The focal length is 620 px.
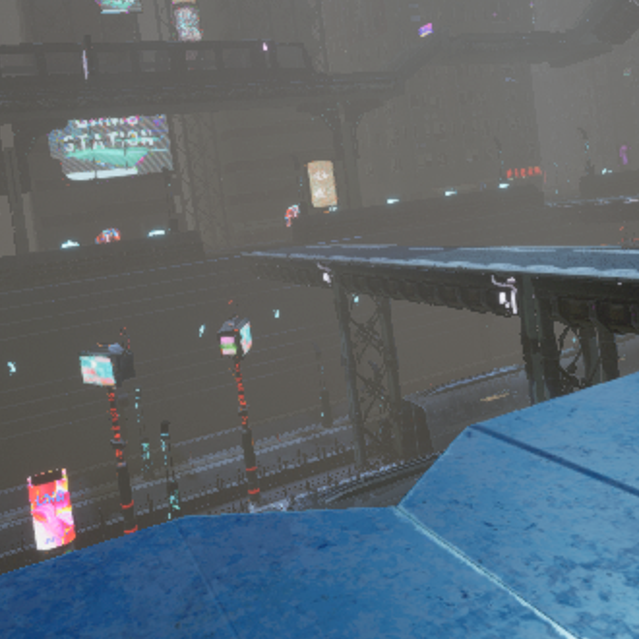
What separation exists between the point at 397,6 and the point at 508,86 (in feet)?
51.3

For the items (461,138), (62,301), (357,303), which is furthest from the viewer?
(461,138)

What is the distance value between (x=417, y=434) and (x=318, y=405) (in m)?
16.7

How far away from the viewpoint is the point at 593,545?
4.74 ft

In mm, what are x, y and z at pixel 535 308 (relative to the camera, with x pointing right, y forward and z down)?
(6893, 20659, -529)

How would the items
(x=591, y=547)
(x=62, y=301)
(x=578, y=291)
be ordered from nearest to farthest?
(x=591, y=547) < (x=578, y=291) < (x=62, y=301)

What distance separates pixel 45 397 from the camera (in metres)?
39.2

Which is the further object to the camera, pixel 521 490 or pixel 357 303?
pixel 357 303

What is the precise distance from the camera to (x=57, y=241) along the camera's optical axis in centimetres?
4785

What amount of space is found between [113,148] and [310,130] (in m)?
19.1

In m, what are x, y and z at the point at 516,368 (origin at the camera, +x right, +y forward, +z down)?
(10.10, 33.77, 2.24)

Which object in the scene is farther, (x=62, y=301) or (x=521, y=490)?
(x=62, y=301)

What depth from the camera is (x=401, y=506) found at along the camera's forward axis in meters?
1.69

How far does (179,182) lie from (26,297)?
18.3 meters

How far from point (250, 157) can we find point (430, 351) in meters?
22.8

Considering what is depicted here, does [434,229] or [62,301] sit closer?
[62,301]

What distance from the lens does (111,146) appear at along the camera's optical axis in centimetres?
4837

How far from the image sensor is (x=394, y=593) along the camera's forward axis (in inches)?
53.2

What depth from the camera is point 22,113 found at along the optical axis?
37501mm

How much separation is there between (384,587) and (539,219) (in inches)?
2294

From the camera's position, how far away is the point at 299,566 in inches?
58.2

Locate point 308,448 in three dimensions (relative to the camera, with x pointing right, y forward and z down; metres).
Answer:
(-0.82, 39.91, 7.55)

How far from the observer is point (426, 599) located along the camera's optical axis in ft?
4.35
